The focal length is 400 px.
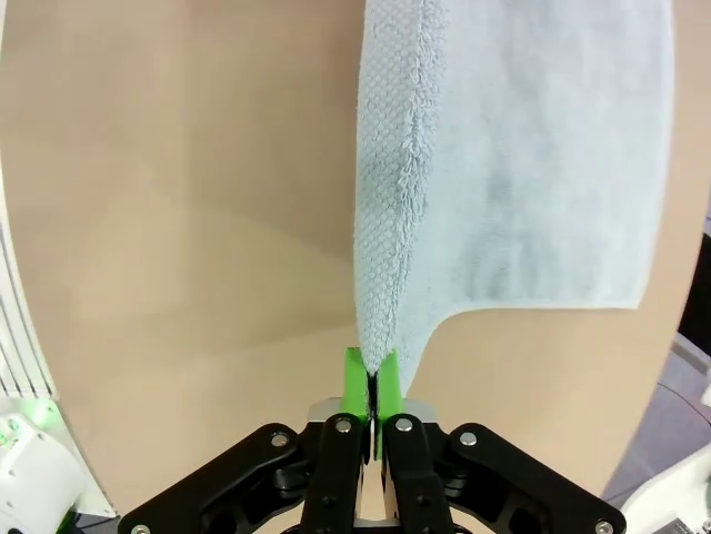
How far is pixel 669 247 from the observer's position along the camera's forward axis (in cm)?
29.7

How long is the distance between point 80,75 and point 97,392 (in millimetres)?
227

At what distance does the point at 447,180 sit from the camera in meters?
0.24

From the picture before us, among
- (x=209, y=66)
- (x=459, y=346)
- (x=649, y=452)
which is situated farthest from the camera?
(x=649, y=452)

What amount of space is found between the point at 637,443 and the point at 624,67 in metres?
2.49

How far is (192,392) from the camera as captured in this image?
0.27 m

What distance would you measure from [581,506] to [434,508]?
34 millimetres

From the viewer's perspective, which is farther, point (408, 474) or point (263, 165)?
point (263, 165)

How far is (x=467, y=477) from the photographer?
0.09 metres

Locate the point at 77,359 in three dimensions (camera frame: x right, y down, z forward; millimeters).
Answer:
(-209, 62, 244)

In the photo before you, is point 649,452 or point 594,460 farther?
point 649,452

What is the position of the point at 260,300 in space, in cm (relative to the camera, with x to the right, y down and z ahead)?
(-6.2, 1.6, 25.1)

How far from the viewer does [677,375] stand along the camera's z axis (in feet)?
5.56

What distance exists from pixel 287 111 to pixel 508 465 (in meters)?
0.20

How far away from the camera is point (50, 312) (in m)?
0.23

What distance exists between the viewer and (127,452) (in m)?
0.28

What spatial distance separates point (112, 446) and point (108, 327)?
121 millimetres

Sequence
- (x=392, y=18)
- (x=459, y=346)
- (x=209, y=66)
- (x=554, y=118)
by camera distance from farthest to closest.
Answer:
(x=459, y=346), (x=554, y=118), (x=209, y=66), (x=392, y=18)

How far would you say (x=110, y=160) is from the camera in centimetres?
20.3

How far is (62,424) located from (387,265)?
1.702 ft

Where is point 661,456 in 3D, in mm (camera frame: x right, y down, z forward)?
(2120, 1259, 2025)

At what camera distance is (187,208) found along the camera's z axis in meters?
0.22

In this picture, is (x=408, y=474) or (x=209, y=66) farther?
(x=209, y=66)
